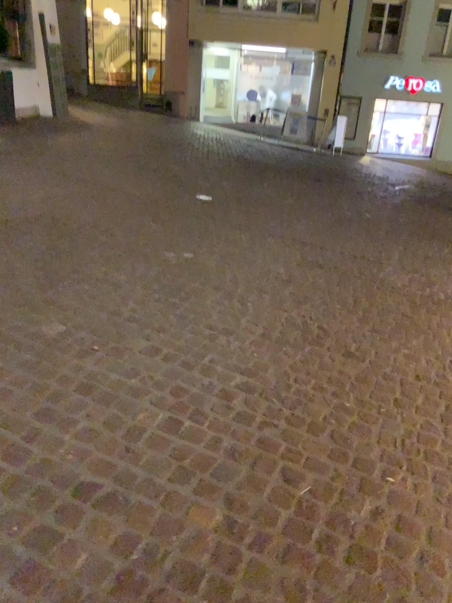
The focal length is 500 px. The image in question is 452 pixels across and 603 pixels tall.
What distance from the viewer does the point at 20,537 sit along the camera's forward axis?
1.45 meters

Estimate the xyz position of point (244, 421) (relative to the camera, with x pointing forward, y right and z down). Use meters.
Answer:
(2.07, 0.08, 0.50)

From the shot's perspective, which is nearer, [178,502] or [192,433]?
[178,502]

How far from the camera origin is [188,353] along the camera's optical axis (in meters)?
2.50

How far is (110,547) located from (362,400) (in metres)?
1.34

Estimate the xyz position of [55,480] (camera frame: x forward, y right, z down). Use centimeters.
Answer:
(165, -56, 59)

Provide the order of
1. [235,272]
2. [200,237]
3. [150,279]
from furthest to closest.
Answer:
[200,237], [235,272], [150,279]

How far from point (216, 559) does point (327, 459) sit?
0.64 metres

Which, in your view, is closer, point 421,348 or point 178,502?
point 178,502

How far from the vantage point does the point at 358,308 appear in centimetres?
337

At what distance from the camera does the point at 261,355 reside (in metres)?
2.59

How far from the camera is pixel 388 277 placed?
4.05 metres

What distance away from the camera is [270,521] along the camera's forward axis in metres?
1.61

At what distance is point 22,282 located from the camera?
3.04 meters

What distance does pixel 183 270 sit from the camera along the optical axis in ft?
11.6

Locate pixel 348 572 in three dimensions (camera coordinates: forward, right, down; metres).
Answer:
(1.47, 0.36, 0.79)

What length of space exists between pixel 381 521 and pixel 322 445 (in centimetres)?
38

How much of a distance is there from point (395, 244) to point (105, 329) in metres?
3.37

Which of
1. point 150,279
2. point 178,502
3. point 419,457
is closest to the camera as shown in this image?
point 178,502

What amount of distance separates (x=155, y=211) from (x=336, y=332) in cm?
259

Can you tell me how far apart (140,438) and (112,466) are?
181 mm

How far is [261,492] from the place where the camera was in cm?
172

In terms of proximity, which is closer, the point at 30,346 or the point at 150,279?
the point at 30,346
